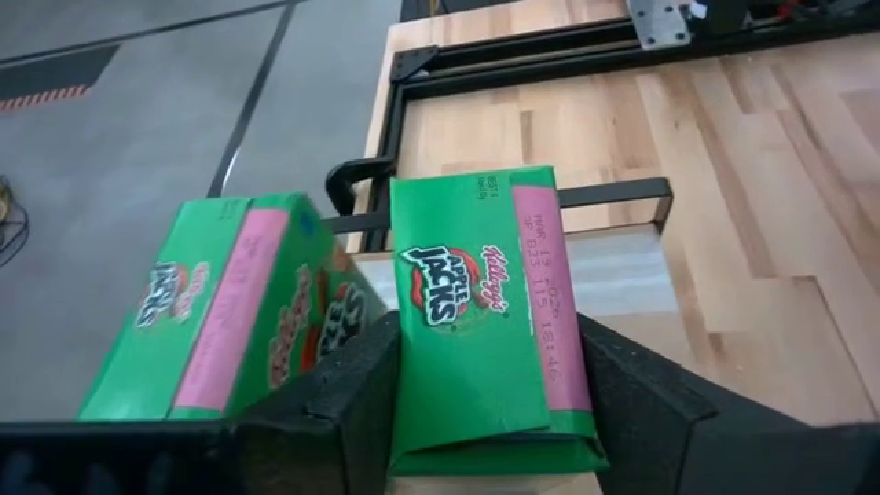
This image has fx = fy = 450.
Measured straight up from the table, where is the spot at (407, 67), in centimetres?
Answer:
2.0 centimeters
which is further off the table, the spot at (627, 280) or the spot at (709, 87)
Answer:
The spot at (627, 280)
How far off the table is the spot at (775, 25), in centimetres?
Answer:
1.6 centimeters
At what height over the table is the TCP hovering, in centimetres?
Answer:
25.1 centimeters
